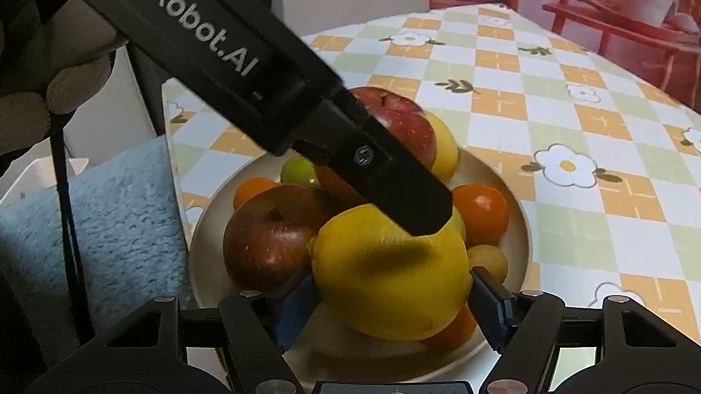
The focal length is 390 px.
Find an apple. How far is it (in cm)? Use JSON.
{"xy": [268, 233], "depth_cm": 18.0}
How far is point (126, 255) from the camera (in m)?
0.243
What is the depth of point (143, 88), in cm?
89.3
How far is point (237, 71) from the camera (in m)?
0.061
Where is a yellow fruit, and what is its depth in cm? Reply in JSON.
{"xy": [394, 286], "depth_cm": 11.8}
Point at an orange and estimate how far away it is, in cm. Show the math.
Position in the image: (484, 210)
Opposite edges: (474, 184), (493, 245)
Apparent size = √((493 - 474)² + (245 - 184)²) = 64 px
True size ≈ 3.8 cm
Depth = focal length · true size / apparent size = 390 · 3.8 / 64 = 23.2 cm
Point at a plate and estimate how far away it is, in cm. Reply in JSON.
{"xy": [330, 352], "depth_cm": 18.1}
